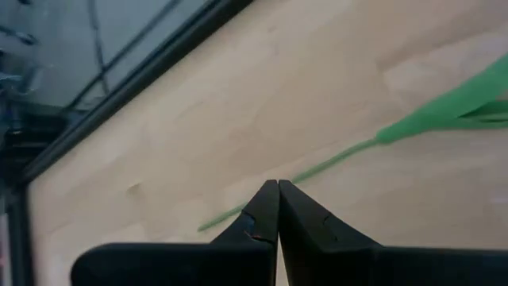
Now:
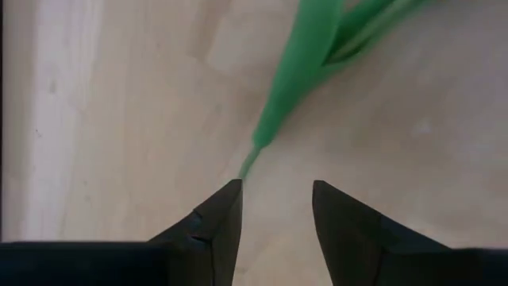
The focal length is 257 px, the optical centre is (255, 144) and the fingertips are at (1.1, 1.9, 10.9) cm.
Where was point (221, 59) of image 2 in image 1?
[394, 81]
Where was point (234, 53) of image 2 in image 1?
[405, 80]
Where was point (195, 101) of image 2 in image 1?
[355, 91]
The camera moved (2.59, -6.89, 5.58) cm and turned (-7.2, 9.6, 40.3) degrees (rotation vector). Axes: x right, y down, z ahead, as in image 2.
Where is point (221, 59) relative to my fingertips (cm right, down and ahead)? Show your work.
Same point in image 1: (394, 81)
Lens distortion: small
Without the rotation = (394, 81) rotated by (7.2, -9.6, -40.3) degrees = (269, -10)
Shift in y = -10 - 59 = -69 px
Pixels from centre = -10 - 144 = -154 px
Depth = (focal length * move down - pixels from centre * move ahead) / shift = (257 * (-6.89) - (-154) * 5.58) / (-69) = (-1770.73 - (-859.32)) / (-69) = -911.41 / (-69) = 13.2 cm
Right of the camera = (x - centre x) * depth / focal length = (221 - 255) * 13.2 / 257 = -1.7 cm
Down from the camera = (y - centre y) * depth / focal length = (59 - 144) * 13.2 / 257 = -4.4 cm
From the fingertips = (right, down, depth) - fingertips = (-1.7, -4.4, 13.2) - (1.1, 1.9, 10.9) = (-2.8, -6.3, 2.3) cm
Between the fingers? no
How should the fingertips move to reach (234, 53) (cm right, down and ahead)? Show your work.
Same point in image 1: (405, 80)
Lens distortion: small
Without the rotation = (405, 80) rotated by (7.2, -9.6, -40.3) degrees = (277, -17)
Shift in y = -17 - 53 = -70 px
Pixels from centre = -17 - 144 = -161 px
Depth = (focal length * move down - pixels from centre * move ahead) / shift = (257 * (-6.89) - (-161) * 5.58) / (-70) = (-1770.73 - (-898.38)) / (-70) = -872.35 / (-70) = 12.5 cm
Right of the camera = (x - centre x) * depth / focal length = (234 - 255) * 12.5 / 257 = -1.0 cm
Down from the camera = (y - centre y) * depth / focal length = (53 - 144) * 12.5 / 257 = -4.4 cm
From the fingertips = (right, down, depth) - fingertips = (-1.0, -4.4, 12.5) - (1.1, 1.9, 10.9) = (-2.1, -6.3, 1.6) cm
Between the fingers? no
